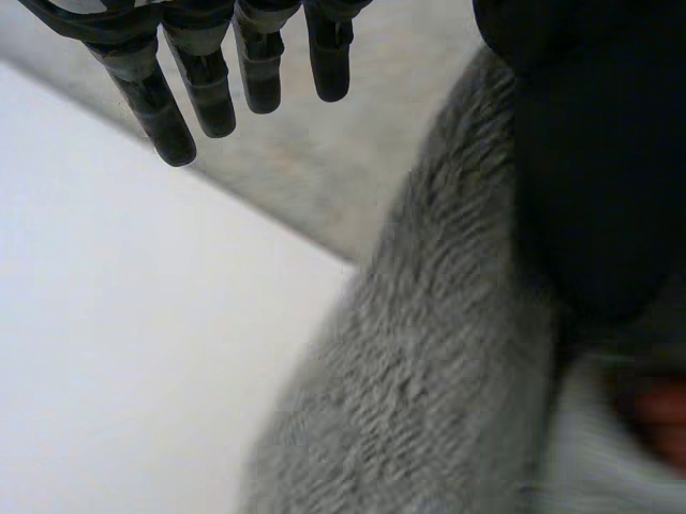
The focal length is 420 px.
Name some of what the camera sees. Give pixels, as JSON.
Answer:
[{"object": "grey cloth", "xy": [430, 363]}]

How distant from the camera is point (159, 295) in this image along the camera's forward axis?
2.022 ft

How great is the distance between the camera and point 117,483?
719 mm

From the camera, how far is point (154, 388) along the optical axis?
0.660 meters

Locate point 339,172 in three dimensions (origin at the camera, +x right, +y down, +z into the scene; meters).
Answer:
(-0.006, -0.114, 0.545)

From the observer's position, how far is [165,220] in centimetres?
58.8

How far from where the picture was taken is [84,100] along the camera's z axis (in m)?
0.588

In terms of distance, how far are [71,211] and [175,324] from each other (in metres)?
0.219

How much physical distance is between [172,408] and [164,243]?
0.270m

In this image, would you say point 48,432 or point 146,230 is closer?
point 146,230

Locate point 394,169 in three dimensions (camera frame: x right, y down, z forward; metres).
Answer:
(0.064, -0.114, 0.528)

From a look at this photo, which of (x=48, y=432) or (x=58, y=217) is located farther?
(x=48, y=432)

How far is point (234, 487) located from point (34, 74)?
2.292 ft

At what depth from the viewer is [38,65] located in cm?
58.7

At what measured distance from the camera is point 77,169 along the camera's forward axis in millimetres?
583

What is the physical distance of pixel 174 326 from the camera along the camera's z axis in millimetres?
627

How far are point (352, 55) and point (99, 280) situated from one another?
0.479m

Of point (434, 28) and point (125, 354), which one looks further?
point (125, 354)
